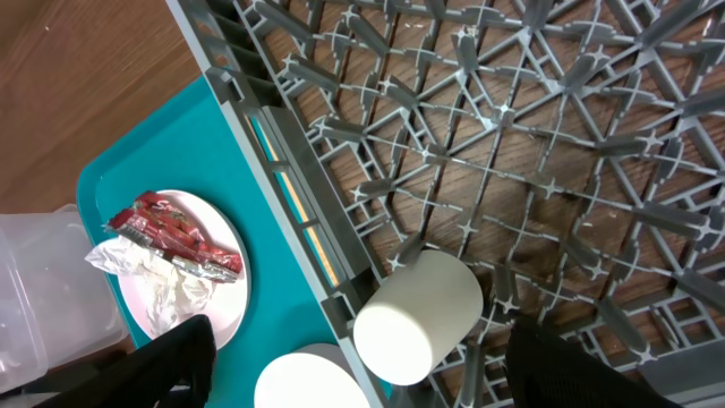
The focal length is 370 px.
Query: What's the overall length of the small white cup @ [419, 317] in mm?
Result: Around 104 millimeters
Query: The small white cup @ [419, 317] — how wide is it in reality in mm?
Result: Around 63 millimeters
Query: I want the one farther from the camera, the pale plate @ [215, 300] or the grey dish rack @ [544, 125].
Result: The pale plate
